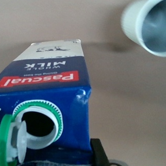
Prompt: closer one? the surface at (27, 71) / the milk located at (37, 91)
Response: That would be the milk located at (37, 91).

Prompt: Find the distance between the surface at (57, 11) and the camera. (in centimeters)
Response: Around 35.1 cm.

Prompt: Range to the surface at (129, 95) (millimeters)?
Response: That's 419 mm.

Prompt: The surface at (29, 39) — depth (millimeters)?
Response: Somewhere near 365 mm.

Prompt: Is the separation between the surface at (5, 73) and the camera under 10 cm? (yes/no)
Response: No.

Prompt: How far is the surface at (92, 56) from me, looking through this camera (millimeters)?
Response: The surface at (92, 56) sits about 384 mm away.

